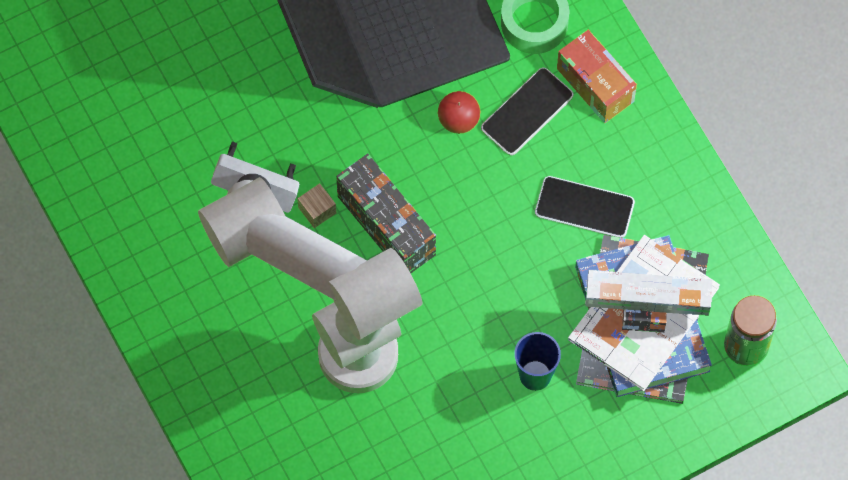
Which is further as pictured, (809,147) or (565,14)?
(809,147)

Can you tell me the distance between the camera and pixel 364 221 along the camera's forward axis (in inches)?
214.60

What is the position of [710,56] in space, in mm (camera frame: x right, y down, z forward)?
(524, -335, 6364)

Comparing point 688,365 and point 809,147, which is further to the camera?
point 809,147

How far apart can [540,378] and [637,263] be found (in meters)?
0.25

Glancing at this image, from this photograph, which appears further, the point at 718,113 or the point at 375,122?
the point at 718,113

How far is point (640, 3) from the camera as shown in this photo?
6400mm

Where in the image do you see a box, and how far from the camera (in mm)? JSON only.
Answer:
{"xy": [648, 292], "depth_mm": 5291}

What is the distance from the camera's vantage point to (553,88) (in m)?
5.56

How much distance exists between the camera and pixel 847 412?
20.113 feet

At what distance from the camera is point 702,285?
5295 mm

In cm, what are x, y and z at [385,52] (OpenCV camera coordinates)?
(-6.2, -30.0, 557.8)

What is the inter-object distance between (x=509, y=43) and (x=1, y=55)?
81.6 cm

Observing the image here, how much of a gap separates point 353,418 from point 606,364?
39.9 centimetres

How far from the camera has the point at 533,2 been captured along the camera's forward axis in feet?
18.45

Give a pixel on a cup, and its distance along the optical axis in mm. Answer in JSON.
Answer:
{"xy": [537, 359], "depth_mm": 5401}

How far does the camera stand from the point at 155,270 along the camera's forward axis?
5464 mm

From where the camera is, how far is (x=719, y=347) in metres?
5.42

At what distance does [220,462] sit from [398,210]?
477 mm
